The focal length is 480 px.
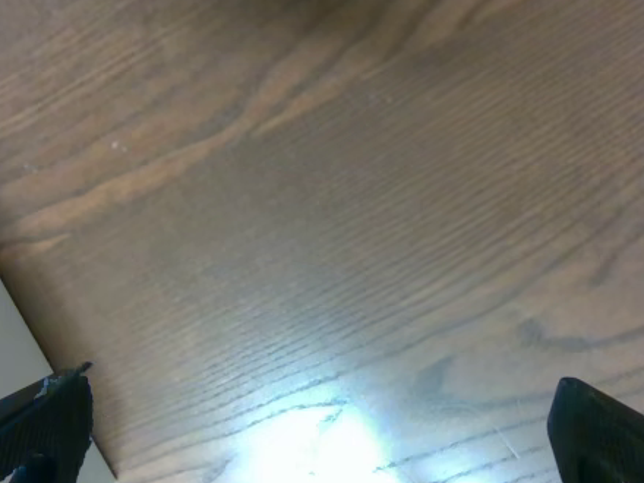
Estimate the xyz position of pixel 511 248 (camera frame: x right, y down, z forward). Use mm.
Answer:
(118, 4, 298)

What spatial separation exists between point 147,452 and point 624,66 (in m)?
0.39

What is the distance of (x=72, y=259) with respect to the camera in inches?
12.33

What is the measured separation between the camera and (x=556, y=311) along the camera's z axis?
0.30m

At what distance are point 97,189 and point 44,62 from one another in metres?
0.09

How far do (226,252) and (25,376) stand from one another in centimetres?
14.6

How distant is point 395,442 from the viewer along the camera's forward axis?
31.0cm

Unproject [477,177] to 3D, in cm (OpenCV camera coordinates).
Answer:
(9.7, -4.0, 29.7)

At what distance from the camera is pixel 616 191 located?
0.961 feet

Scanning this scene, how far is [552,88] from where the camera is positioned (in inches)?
11.46

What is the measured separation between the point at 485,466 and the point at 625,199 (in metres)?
0.19

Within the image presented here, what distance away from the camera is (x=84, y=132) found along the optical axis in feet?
1.01

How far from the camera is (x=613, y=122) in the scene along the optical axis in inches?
11.44

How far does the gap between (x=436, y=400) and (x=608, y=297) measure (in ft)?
0.41

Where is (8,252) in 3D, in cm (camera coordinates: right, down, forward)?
(-21.2, 0.7, 31.5)

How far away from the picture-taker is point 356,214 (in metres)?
0.30

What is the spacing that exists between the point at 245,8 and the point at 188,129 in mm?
85

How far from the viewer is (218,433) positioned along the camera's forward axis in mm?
315
